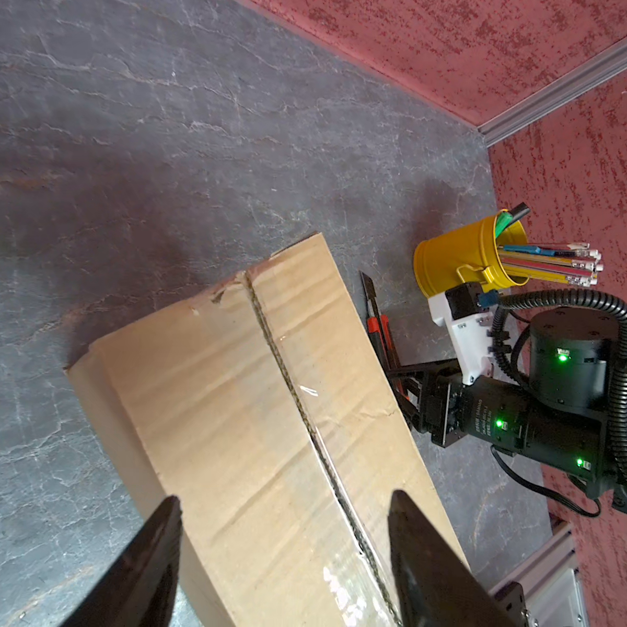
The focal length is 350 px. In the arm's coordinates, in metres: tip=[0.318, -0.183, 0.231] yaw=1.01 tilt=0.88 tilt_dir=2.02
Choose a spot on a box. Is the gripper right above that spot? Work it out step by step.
Box: pixel (235, 395)
Spot straight below the gripper: (203, 478)
Offset right in the picture ≈ 0.013 m
Offset up in the picture ≈ 0.030 m
Picture right, in the arm's axes = (cos(yaw), sin(yaw)) = (cos(1.01), sin(1.01)) = (0.532, 0.847)
Picture up, in the arm's axes = (-sin(yaw), cos(yaw)) = (-0.847, 0.532)
Move = offset right * picture right + offset up * picture up = 0.013 * (0.532, 0.847) + 0.030 * (-0.847, 0.532) = (-0.018, 0.027) m
Target = tip + move = (0.318, -0.183) + (-0.018, 0.027) = (0.300, -0.156) m
Length of the move = sqrt((-0.018)^2 + 0.027^2) = 0.032 m
Lined up (within 0.02 m)? 0.032 >= 0.02, so no
